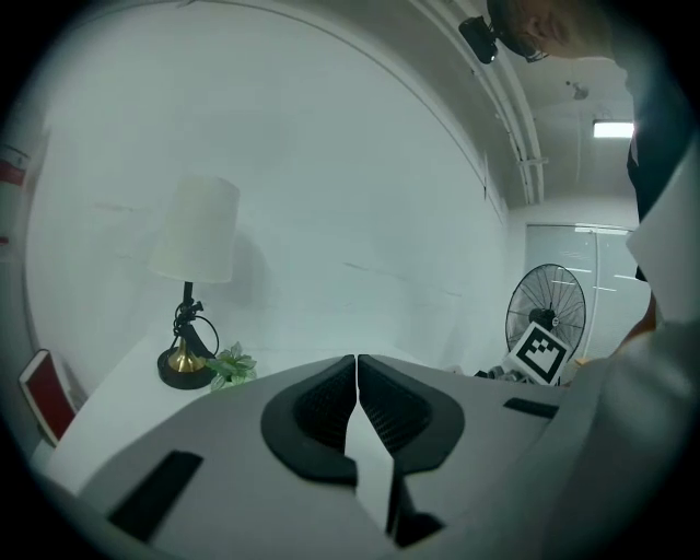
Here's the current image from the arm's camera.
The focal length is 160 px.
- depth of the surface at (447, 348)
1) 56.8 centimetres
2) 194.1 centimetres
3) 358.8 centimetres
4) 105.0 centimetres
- 4) 105.0 centimetres
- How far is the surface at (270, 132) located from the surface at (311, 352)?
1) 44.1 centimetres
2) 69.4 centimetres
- 2) 69.4 centimetres
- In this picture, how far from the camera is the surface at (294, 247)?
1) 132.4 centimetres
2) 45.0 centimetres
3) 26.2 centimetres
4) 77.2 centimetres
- 2) 45.0 centimetres
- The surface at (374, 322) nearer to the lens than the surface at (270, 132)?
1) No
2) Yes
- 1) No
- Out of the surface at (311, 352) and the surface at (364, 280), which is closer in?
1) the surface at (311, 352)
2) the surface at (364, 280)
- 1) the surface at (311, 352)
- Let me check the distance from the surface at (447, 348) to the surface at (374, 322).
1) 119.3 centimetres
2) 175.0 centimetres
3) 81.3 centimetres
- 3) 81.3 centimetres
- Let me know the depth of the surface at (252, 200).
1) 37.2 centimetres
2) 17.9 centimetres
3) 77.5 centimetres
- 1) 37.2 centimetres
